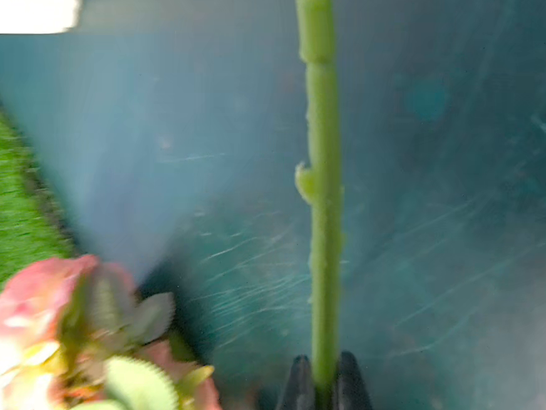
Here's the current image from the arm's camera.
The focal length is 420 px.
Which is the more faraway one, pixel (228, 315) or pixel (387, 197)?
Pixel (228, 315).
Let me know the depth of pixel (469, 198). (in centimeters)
11.9 cm.
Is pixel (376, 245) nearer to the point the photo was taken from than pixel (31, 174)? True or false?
True.
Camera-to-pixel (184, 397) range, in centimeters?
21.6 cm.
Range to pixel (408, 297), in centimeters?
14.2 cm.
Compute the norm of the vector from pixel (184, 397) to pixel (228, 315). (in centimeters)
3.9 cm.
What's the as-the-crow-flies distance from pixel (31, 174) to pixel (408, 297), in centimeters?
34.4 cm.
